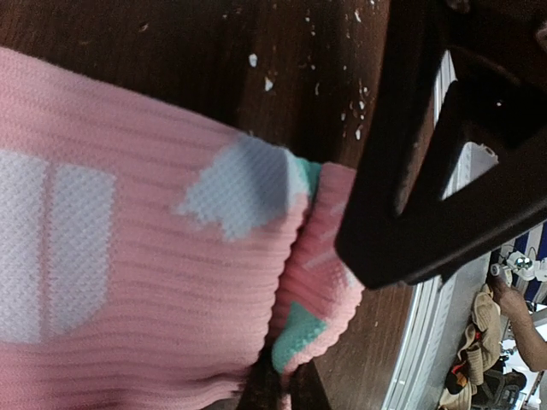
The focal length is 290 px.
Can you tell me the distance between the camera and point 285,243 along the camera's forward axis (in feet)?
0.261

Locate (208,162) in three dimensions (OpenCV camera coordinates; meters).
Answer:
(-0.017, -0.012, 0.064)

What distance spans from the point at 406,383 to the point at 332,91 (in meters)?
0.274

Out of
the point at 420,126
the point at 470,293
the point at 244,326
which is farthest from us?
the point at 470,293

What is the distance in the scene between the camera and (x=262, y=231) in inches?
2.95

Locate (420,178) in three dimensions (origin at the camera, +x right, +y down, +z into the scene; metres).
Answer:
(0.049, -0.013, 0.093)

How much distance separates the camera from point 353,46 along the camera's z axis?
0.115 metres

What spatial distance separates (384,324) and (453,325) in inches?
10.27

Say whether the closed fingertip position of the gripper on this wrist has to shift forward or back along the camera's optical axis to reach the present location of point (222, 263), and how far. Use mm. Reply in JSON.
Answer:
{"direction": "back", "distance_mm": 23}

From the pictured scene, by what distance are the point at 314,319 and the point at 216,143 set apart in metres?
0.056

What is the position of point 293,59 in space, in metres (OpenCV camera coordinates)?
(0.004, -0.055, 0.092)

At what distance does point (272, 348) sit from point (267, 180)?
5.1cm

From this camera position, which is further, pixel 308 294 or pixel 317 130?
pixel 317 130

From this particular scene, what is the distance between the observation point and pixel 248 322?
0.252ft

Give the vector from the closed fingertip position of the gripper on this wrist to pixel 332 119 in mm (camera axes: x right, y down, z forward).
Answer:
(20, -91, 17)

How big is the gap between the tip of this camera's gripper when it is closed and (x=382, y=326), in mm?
101

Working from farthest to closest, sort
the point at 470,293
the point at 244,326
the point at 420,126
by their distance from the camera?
the point at 470,293 → the point at 244,326 → the point at 420,126

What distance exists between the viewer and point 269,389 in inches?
2.70

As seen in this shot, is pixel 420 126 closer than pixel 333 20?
Yes

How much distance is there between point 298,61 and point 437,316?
0.267 metres

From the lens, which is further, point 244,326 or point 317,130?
point 317,130

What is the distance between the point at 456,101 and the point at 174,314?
0.117 metres

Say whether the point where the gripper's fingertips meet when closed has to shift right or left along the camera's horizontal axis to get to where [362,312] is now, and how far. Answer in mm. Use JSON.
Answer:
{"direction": "right", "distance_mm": 43}

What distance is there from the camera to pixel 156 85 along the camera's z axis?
2.48 inches

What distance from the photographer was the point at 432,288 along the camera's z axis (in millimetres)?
231

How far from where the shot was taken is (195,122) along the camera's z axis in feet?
0.203

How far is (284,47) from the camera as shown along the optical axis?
0.290 feet
